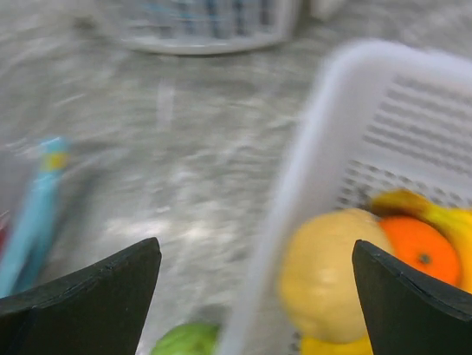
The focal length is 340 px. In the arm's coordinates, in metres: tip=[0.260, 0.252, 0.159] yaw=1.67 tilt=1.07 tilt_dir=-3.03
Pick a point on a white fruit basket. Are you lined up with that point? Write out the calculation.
White fruit basket: pixel (162, 26)
Where the gripper would land, going straight down: (261, 256)
Offset right in the picture ≈ -0.091 m
Offset up in the picture ≈ 0.201 m
Picture right, in the arm's axes = (cos(yaw), sin(yaw)) = (cos(1.67), sin(1.67)) = (-0.099, 0.995)
Picture up, in the arm's axes = (-sin(yaw), cos(yaw)) = (-0.995, -0.099)
Move = offset right × picture right + offset up × picture up = -0.091 × (-0.099, 0.995) + 0.201 × (-0.995, -0.099) = (-0.191, -0.110) m
Target = tip + move = (0.260, 0.252) + (-0.191, -0.110) = (0.069, 0.142) m
Distance to move = √((-0.191)² + (-0.110)²) = 0.220 m
Lined up (within 0.02 m)? 0.220 ≥ 0.02, so no
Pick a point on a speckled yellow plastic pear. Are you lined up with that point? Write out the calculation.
Speckled yellow plastic pear: pixel (318, 294)
Where the gripper would land, going straight down: (261, 256)
Offset right in the picture ≈ 0.033 m
Offset up in the picture ≈ -0.022 m
Picture right, in the arm's axes = (cos(yaw), sin(yaw)) = (cos(1.67), sin(1.67)) = (-0.099, 0.995)
Picture up, in the arm's axes = (-sin(yaw), cos(yaw)) = (-0.995, -0.099)
Move = offset right × picture right + offset up × picture up = 0.033 × (-0.099, 0.995) + (-0.022) × (-0.995, -0.099) = (0.019, 0.035) m
Target = tip + move = (0.260, 0.252) + (0.019, 0.035) = (0.279, 0.287) m
Distance to move = √(0.019² + 0.035²) = 0.040 m
Lined up (within 0.02 m)? 0.040 ≥ 0.02, so no
